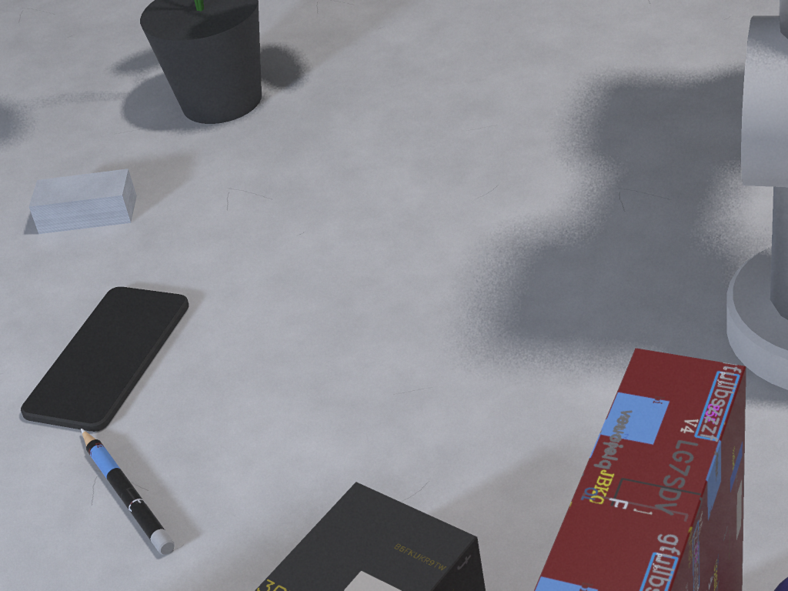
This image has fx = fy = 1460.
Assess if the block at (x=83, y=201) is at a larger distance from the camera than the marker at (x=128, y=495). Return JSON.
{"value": true}
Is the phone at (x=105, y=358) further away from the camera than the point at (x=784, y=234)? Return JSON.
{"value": true}
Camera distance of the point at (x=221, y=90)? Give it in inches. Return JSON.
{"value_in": 51.9}
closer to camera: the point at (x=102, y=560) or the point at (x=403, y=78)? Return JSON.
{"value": "point at (x=102, y=560)"}
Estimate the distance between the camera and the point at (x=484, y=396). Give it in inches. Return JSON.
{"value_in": 40.0}
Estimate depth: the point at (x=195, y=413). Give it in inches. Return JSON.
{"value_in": 41.1}
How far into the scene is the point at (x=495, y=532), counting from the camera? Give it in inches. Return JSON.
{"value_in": 36.2}
